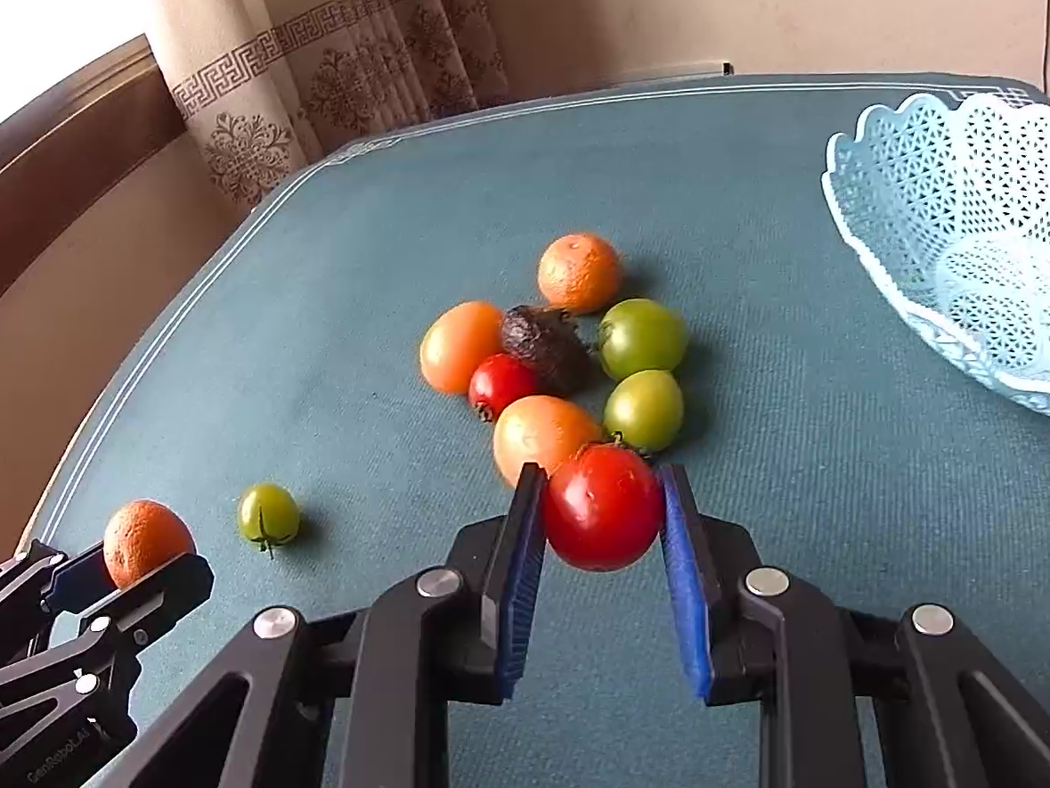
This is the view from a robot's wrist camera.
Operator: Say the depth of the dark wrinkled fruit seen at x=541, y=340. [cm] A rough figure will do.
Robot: 21 cm
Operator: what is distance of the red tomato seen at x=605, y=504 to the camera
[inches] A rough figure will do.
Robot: 4 in
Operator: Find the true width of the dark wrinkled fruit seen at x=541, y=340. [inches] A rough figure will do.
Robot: 1 in
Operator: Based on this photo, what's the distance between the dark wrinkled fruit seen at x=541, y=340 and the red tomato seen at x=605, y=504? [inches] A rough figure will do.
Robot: 4 in
